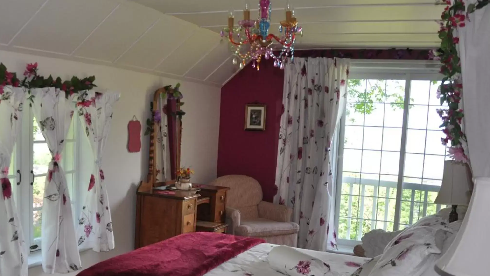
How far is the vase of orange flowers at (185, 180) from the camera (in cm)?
549.2
